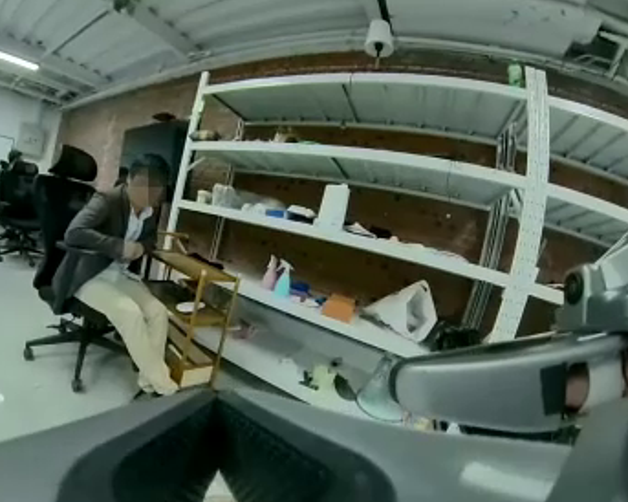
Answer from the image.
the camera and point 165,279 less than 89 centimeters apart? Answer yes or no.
No.
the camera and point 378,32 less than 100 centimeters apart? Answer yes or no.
No.
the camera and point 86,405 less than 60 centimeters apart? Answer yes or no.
No.
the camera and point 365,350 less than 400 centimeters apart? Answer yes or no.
Yes.
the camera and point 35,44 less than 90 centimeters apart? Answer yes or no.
No.
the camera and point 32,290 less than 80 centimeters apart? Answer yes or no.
No.
